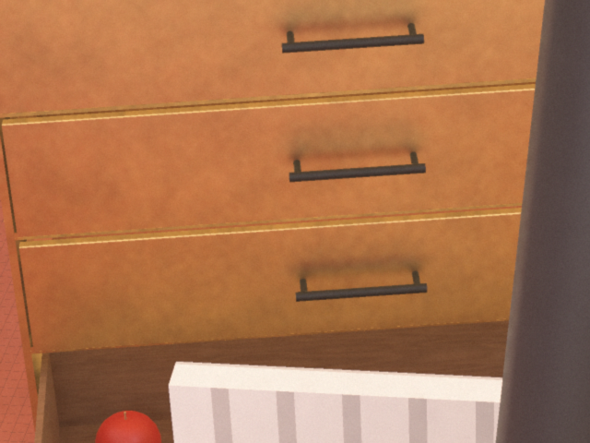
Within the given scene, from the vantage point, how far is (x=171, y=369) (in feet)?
7.954

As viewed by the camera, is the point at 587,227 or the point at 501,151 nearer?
the point at 587,227

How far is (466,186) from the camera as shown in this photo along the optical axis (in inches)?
88.25

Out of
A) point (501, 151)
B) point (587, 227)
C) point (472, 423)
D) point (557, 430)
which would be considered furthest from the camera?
point (501, 151)

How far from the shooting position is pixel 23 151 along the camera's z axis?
2186mm

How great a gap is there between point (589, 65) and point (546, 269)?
0.269ft

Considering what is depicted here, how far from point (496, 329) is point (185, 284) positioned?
39.2 centimetres

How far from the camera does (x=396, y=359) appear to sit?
95.86 inches

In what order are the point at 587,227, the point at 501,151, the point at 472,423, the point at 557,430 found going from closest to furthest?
the point at 587,227 → the point at 557,430 → the point at 472,423 → the point at 501,151

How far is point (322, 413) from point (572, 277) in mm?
375

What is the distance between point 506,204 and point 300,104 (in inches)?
10.77

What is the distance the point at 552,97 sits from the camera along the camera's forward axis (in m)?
0.630

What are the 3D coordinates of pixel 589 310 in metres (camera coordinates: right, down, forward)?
(0.096, 0.029, 0.656)

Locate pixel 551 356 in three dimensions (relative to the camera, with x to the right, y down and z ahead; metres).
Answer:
(0.086, 0.045, 0.675)

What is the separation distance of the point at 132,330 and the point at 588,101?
1.735 metres

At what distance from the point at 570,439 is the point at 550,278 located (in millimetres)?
63

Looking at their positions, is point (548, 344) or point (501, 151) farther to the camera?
point (501, 151)

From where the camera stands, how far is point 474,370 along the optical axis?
8.039 feet

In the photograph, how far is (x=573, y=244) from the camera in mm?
646

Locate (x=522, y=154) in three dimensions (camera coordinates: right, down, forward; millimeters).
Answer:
(250, -74, 2223)

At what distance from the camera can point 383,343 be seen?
2421 mm

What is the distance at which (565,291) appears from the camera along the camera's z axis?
2.158ft
